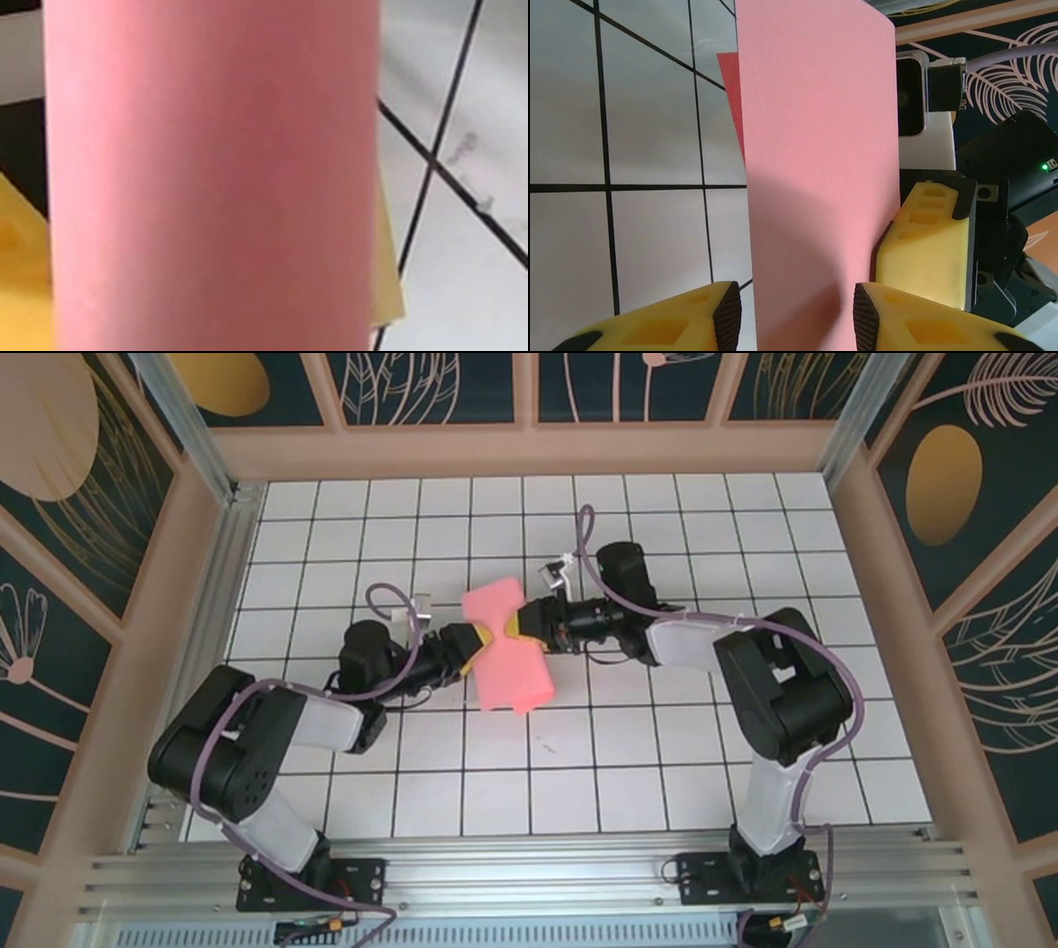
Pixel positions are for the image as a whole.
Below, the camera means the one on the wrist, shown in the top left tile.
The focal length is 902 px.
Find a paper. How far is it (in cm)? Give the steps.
Pixel: (214, 37)
Endpoints: (49, 125), (374, 125)
Apparent size = 374 - 49 = 325 px
Physical size ≈ 2.0 cm
Depth = focal length × physical size / apparent size = 902 × 2.0 / 325 = 5.6 cm
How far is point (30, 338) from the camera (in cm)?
11.7
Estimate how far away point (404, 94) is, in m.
0.323
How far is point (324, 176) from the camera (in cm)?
5.3
